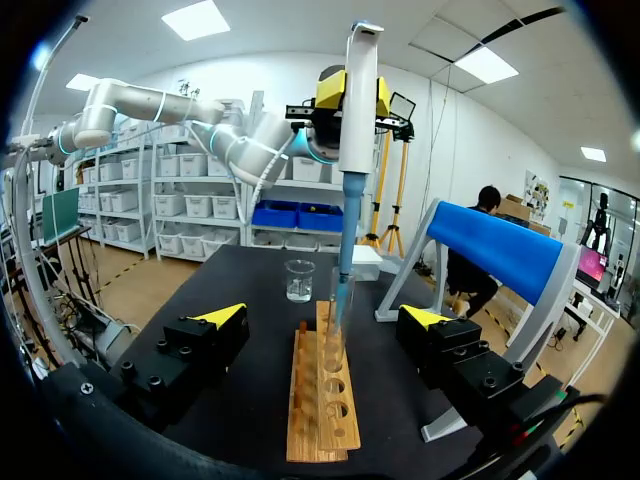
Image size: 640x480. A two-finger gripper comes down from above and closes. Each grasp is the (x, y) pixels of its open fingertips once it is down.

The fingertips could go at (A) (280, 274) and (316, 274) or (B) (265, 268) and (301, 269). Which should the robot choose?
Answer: A

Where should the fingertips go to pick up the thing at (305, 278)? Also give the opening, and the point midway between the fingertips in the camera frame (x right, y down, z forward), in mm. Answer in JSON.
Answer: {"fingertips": [[280, 276], [317, 278]], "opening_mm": 86, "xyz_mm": [-58, 98, 472]}

